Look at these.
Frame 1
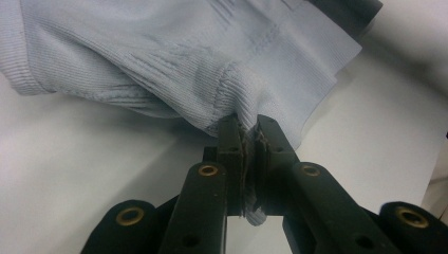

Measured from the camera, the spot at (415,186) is 0.18 meters away.
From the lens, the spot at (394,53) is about 0.24 meters away.
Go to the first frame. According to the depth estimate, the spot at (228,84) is 0.10 meters from the camera.
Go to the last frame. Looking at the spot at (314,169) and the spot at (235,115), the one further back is the spot at (235,115).
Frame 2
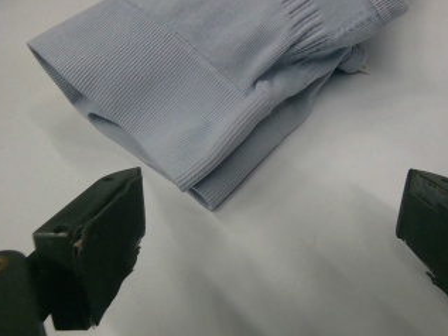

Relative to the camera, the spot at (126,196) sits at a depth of 0.08 meters.
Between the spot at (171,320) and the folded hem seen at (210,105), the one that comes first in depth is the spot at (171,320).
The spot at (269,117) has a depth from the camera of 0.16 meters.
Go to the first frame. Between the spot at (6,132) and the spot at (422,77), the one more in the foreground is the spot at (6,132).
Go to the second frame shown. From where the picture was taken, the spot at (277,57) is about 0.14 meters away.
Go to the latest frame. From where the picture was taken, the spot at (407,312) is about 0.11 meters away.
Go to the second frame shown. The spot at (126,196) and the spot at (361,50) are 0.17 meters apart.
